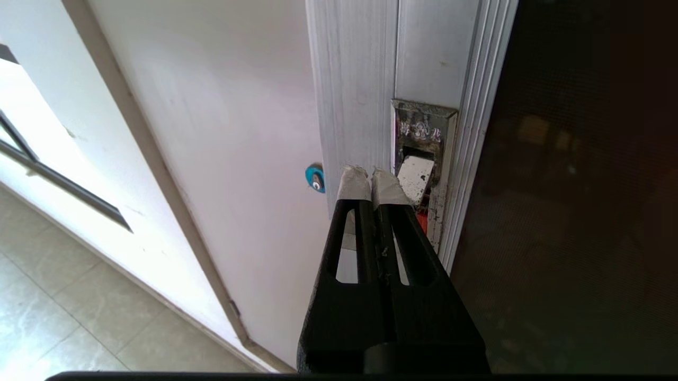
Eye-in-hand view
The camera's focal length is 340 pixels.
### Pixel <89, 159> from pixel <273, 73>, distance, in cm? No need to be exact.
Somewhere around 88 cm.

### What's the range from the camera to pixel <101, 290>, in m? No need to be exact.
Around 1.86 m.

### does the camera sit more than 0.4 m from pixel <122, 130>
Yep.

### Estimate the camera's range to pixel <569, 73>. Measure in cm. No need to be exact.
Somewhere near 29 cm.

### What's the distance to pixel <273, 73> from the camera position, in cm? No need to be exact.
45 cm or so.

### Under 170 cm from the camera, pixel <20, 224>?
Nope.

